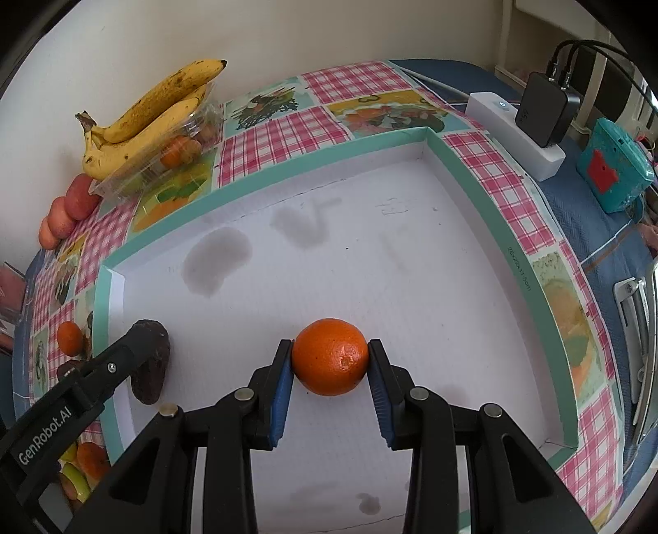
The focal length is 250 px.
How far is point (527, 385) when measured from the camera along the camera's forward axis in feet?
0.35

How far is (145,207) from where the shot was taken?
221 millimetres

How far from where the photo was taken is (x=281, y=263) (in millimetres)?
159

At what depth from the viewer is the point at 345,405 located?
12.3 centimetres

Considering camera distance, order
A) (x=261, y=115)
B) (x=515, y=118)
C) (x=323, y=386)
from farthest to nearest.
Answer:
(x=261, y=115), (x=515, y=118), (x=323, y=386)

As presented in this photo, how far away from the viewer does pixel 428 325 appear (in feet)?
0.43

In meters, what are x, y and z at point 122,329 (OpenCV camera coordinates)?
(-0.180, 0.041, 0.164)

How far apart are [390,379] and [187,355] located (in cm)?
13.3

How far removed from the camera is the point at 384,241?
153 mm

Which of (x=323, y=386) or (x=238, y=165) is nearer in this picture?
(x=323, y=386)

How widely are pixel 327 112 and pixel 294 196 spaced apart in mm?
137

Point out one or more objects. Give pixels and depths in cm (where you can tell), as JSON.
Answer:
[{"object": "black adapter", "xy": [535, 119]}, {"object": "orange mandarin", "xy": [330, 355], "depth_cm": 10.2}]

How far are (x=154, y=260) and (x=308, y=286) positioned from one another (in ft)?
0.47

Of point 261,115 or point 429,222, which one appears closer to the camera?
point 429,222

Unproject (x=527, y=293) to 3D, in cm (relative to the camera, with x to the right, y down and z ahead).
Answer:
(11.2, 0.6, 11.0)

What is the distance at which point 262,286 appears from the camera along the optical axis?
0.15 metres

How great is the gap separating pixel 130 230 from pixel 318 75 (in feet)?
1.06

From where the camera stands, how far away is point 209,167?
22.0 centimetres
